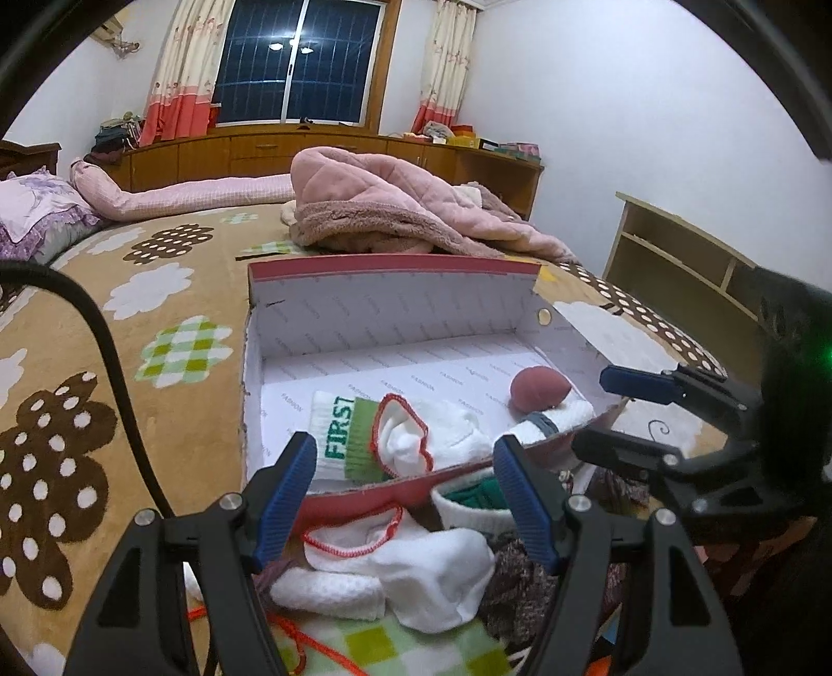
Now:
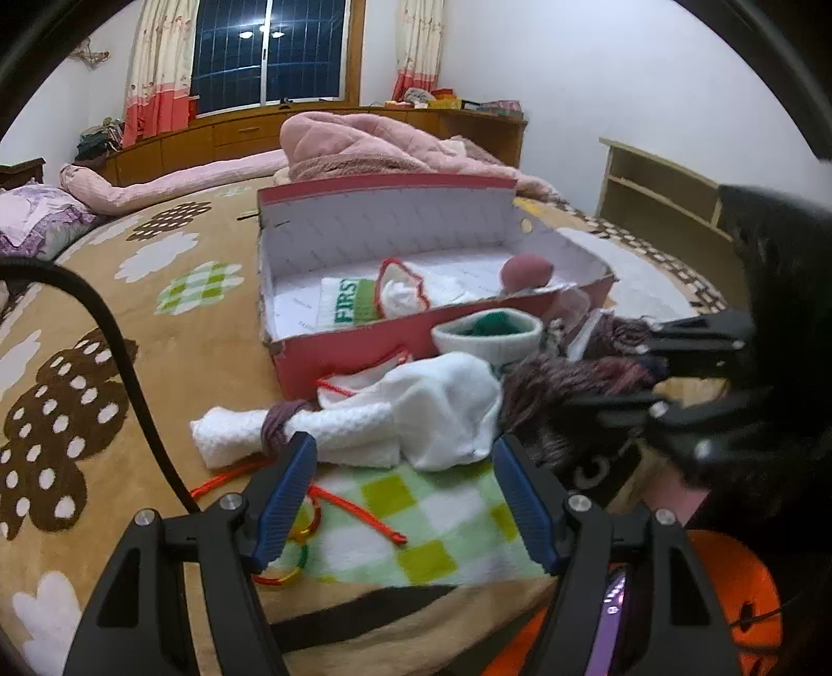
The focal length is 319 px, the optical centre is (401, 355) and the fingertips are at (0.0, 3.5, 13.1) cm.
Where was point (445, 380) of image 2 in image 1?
[436, 569]
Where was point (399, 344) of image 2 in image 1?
[393, 500]
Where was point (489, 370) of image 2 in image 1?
[483, 543]
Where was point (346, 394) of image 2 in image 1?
[333, 554]
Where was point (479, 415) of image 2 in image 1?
[467, 587]
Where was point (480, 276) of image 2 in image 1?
[490, 379]
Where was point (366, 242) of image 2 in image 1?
[368, 328]
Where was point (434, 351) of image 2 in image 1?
[431, 505]
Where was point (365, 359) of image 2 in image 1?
[355, 510]
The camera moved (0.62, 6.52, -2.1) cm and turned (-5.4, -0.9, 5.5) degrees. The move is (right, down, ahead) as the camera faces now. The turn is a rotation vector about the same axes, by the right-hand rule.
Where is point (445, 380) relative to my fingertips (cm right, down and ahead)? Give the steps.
Match in image 1: (436, 569)
Lens distortion: too large to triangulate
Estimated depth ≈ 13.8 cm
Right of the camera = (x - centre x) * depth / focal length = (445 - 401) * 13.8 / 319 = 1.9 cm
Down from the camera = (y - centre y) * depth / focal length = (380 - 355) * 13.8 / 319 = 1.1 cm
From the fingertips = (right, down, depth) - fingertips = (1.9, 1.1, 13.8) - (0.0, 3.5, 13.1) = (1.9, -2.4, 0.7) cm
Between the fingers? no
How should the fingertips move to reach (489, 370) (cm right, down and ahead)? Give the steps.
Match in image 1: (483, 543)
Lens distortion: too large to triangulate
Estimated depth ≈ 15.4 cm
Right of the camera = (x - centre x) * depth / focal length = (489 - 401) * 15.4 / 319 = 4.2 cm
Down from the camera = (y - centre y) * depth / focal length = (370 - 355) * 15.4 / 319 = 0.7 cm
From the fingertips = (right, down, depth) - fingertips = (4.2, 0.7, 15.4) - (0.0, 3.5, 13.1) = (4.2, -2.8, 2.3) cm
Between the fingers? no
